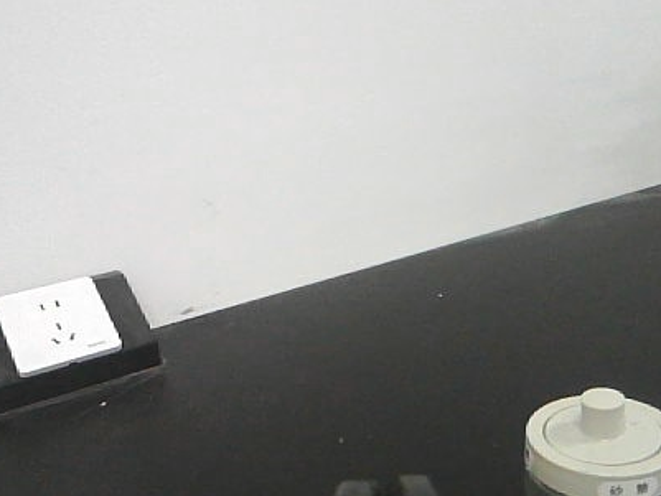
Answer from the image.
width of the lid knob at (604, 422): 2.1 centimeters
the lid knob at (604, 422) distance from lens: 40.5 centimeters
